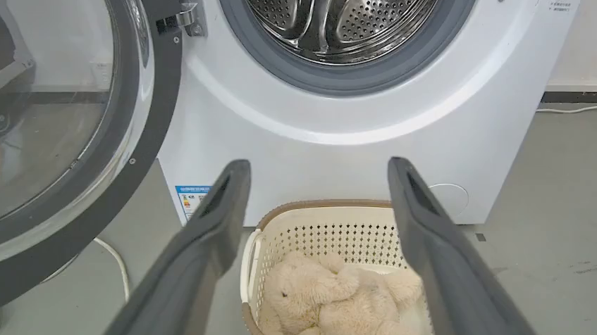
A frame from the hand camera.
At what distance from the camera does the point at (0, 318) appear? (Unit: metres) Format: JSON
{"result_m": 0.613}
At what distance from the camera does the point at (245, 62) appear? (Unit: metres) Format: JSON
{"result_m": 0.491}
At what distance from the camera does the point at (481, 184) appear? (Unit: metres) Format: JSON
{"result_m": 0.597}
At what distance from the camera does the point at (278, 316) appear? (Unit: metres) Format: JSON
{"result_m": 0.494}
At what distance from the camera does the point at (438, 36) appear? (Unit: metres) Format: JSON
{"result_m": 0.449}
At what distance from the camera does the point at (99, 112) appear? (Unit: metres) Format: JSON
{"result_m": 0.367}
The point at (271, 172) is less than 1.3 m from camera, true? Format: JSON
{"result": true}
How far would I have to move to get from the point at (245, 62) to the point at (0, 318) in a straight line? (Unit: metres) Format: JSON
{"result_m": 0.600}
